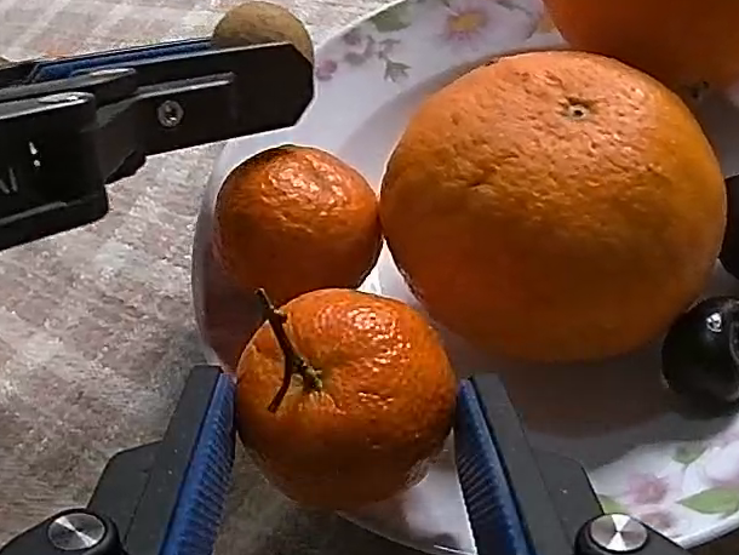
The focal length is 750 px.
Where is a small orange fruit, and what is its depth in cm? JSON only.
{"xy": [348, 385], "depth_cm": 11.4}
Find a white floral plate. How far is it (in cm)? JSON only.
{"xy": [698, 478], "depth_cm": 12.5}
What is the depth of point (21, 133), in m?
0.09
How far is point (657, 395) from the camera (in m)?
0.15
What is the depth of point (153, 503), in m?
0.09
